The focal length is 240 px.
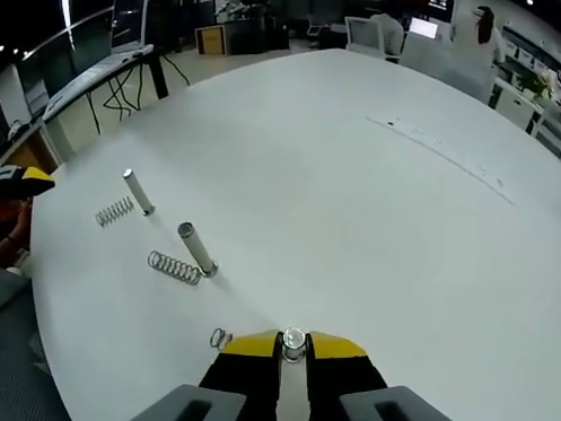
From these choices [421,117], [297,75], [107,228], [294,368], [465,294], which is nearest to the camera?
[294,368]

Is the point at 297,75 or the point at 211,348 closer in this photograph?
the point at 211,348

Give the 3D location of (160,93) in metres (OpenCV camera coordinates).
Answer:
(-0.367, -0.366, 0.604)

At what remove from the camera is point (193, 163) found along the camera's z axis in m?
0.302

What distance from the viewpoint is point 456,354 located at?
130 mm

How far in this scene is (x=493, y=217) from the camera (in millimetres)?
225

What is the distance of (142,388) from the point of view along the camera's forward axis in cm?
12.4

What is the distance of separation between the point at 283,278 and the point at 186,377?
11.4cm

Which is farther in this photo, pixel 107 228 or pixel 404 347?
pixel 107 228

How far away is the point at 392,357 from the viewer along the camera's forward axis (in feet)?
0.458

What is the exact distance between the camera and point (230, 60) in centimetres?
393.6

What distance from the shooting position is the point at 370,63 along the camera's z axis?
2.282 ft

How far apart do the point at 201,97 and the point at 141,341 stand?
0.486 meters

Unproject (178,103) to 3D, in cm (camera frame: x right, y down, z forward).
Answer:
(-22.9, -24.5, 46.6)

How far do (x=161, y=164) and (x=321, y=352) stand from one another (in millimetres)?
318

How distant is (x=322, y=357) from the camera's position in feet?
0.263

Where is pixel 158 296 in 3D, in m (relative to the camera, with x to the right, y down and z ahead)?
(-0.108, 0.073, 0.180)

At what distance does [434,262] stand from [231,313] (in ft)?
0.622

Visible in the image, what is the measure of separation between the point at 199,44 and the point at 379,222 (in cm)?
606.1

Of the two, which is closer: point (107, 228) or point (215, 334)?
point (215, 334)

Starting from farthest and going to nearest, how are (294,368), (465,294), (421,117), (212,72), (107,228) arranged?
(212,72)
(421,117)
(107,228)
(465,294)
(294,368)

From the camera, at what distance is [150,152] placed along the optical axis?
0.334 m

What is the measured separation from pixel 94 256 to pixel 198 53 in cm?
646.9
